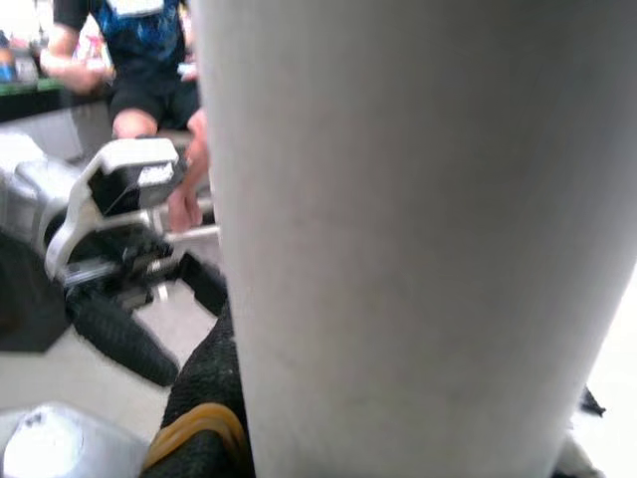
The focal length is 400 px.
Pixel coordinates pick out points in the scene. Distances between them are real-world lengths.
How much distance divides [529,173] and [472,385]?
28 millimetres

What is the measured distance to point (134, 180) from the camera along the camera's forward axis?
205 mm

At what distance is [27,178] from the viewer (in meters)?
0.27

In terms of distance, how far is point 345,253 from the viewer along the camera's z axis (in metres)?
0.05

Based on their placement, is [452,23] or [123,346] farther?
[123,346]

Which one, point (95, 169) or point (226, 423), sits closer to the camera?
point (226, 423)

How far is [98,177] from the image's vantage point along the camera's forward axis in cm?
20.7

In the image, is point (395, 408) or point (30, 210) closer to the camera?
point (395, 408)

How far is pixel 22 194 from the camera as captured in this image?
269mm

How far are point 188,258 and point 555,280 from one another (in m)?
0.23

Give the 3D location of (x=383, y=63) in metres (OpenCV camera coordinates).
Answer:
(0.007, -0.017, 0.038)

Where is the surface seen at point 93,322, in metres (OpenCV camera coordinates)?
(-0.109, 0.042, 0.199)

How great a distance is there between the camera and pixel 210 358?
0.07 metres

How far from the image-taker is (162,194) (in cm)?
22.6

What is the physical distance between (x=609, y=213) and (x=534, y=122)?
0.046ft

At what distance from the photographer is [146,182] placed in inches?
8.20
